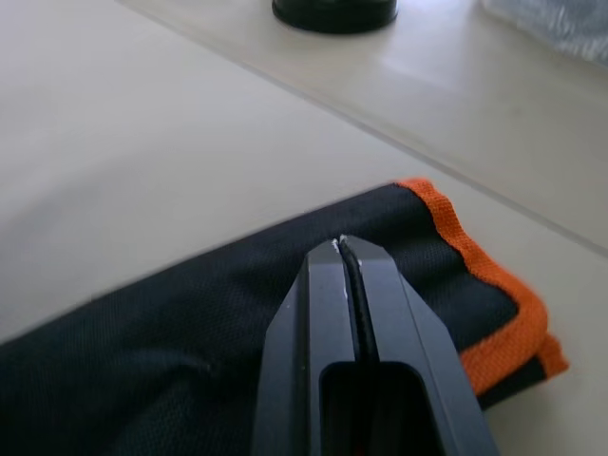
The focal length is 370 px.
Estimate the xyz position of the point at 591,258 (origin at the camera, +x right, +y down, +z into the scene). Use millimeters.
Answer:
(100, 11, 129)

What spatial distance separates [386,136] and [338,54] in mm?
94

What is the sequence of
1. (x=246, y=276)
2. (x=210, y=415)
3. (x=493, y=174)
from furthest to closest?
(x=493, y=174), (x=246, y=276), (x=210, y=415)

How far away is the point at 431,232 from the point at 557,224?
6.1cm

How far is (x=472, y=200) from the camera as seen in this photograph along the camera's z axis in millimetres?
149

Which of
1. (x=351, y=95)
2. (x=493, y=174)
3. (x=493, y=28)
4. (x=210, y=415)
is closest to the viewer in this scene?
(x=210, y=415)

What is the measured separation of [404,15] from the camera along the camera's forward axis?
11.32 inches

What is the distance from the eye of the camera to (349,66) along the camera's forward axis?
0.229m

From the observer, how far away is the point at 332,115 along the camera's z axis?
192 millimetres

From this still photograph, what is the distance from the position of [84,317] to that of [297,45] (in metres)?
0.220

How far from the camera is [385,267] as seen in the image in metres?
0.070

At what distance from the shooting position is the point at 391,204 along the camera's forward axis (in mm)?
117

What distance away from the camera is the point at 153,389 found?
76 mm

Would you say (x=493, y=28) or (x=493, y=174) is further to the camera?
(x=493, y=28)

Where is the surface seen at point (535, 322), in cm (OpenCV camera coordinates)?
(5.8, 2.4, 9.2)

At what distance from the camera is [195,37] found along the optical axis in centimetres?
26.0

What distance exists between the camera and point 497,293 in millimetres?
99

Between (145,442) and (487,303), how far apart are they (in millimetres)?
85

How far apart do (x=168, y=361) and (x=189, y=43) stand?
238mm

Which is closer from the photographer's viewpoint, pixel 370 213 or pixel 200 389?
pixel 200 389

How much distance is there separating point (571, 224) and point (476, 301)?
7.2cm

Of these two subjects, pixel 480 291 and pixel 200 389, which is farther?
pixel 480 291

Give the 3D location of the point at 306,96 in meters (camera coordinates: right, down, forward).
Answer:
(0.001, -0.071, 0.205)
